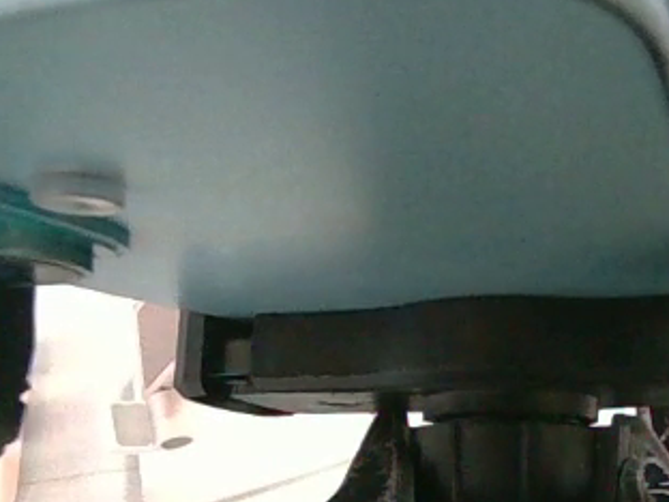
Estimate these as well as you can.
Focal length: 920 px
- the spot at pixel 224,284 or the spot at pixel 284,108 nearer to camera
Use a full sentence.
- In the depth comparison of the spot at pixel 224,284 and the spot at pixel 284,108, the closer one is the spot at pixel 284,108.
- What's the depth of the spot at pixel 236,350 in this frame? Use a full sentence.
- Looking through the camera, the spot at pixel 236,350 is about 0.131m away.
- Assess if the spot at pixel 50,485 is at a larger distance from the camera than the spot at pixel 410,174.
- Yes.
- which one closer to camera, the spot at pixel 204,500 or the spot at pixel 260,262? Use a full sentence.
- Comparing the spot at pixel 204,500 and the spot at pixel 260,262, the smaller distance from the camera belongs to the spot at pixel 260,262.
